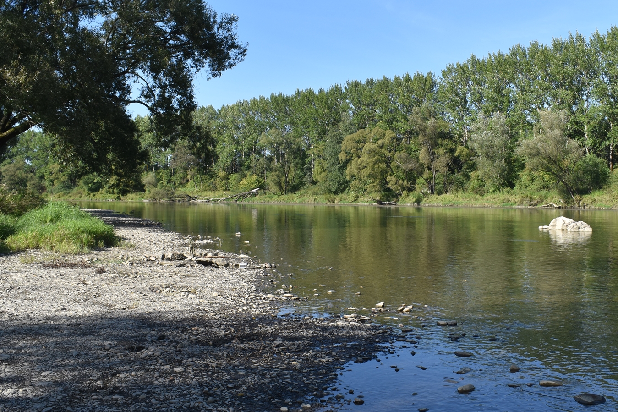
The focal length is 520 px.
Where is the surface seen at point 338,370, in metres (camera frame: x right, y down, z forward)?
(0.54, 2.90, 9.37)

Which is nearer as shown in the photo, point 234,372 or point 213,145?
point 234,372

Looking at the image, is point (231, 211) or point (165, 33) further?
point (231, 211)

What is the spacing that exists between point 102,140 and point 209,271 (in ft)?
76.9

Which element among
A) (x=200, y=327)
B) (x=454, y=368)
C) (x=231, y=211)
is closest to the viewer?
(x=454, y=368)

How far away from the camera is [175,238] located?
3127cm

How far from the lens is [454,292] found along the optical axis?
16446mm

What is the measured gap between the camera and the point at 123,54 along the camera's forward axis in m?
34.8

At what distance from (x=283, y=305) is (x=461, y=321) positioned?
475 centimetres

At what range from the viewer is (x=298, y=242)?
31910 millimetres

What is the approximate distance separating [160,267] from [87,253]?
4602 mm

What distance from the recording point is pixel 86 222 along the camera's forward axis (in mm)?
27037

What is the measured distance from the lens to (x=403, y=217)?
2209 inches

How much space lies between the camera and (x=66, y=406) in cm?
713

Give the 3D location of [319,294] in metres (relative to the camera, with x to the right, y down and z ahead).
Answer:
(0.34, 2.72, 16.22)

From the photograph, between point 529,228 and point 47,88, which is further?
point 529,228

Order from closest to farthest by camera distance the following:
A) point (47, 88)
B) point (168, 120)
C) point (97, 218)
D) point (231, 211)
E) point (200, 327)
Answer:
1. point (200, 327)
2. point (47, 88)
3. point (97, 218)
4. point (168, 120)
5. point (231, 211)

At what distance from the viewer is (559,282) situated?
58.7 ft

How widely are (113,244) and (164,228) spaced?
13.5 meters

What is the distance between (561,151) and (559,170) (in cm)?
387

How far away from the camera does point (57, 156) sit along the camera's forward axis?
134ft

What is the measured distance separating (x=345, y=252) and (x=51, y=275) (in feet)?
45.3

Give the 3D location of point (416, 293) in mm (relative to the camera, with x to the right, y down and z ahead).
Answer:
(3385, 2745, 16357)
